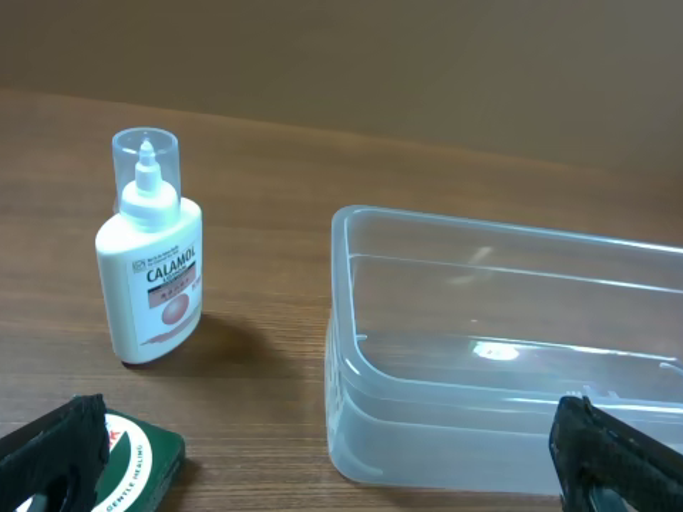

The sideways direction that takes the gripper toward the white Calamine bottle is left.
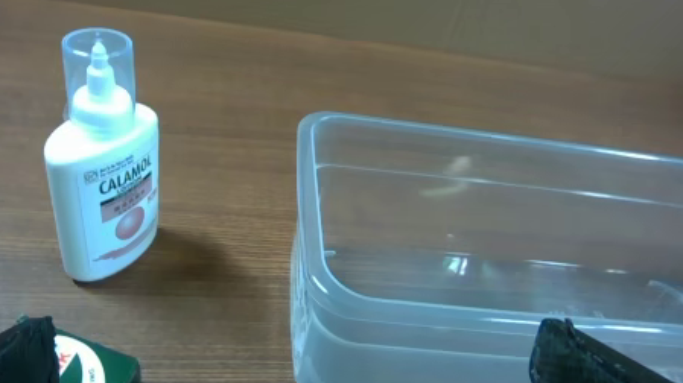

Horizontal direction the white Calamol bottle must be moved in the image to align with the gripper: right.
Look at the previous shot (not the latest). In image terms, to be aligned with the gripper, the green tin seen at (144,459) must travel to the right.
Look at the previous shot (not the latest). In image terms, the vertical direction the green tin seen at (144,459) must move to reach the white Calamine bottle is up.
